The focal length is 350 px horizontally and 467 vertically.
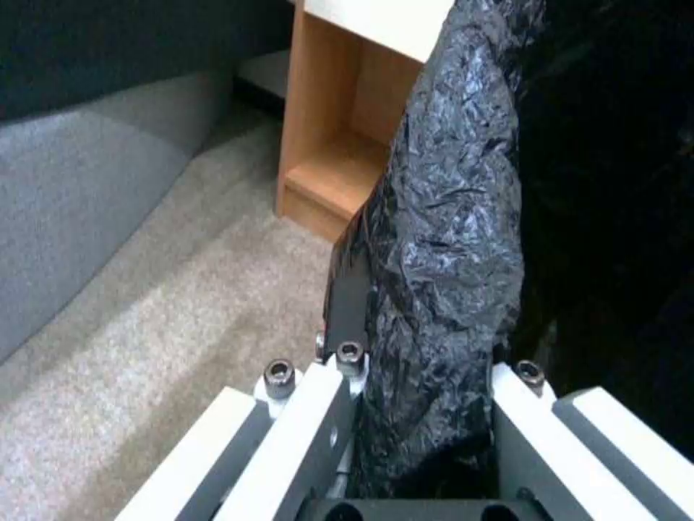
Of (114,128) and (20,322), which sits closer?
(20,322)

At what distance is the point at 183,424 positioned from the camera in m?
0.37

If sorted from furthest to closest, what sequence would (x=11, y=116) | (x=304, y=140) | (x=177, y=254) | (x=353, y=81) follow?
(x=353, y=81)
(x=304, y=140)
(x=177, y=254)
(x=11, y=116)

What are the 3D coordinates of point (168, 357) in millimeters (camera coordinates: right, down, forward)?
(-217, 85, 420)

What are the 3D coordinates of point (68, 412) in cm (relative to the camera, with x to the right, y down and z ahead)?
(-28.5, 11.3, 35.2)

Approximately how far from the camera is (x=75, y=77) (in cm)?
35.3

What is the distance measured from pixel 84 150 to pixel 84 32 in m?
0.10

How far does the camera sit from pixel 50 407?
35.1cm

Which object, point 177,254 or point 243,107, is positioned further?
point 243,107

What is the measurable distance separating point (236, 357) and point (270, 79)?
674 mm

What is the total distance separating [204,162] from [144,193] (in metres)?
0.19

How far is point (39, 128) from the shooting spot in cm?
34.1

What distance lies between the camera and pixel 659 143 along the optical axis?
16.5 centimetres

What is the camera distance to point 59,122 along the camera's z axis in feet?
1.18

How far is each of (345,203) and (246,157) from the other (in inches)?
11.08

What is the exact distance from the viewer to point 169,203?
60.8 cm

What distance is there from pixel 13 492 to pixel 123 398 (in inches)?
3.77

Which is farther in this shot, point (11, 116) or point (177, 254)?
point (177, 254)

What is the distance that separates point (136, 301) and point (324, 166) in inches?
14.59

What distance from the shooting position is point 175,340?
43.7 cm

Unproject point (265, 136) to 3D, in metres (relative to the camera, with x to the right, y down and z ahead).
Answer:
(-0.208, -0.232, 0.866)

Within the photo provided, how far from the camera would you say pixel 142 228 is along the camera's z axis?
549mm

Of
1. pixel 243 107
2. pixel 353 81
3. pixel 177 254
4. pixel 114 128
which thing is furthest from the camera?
pixel 243 107
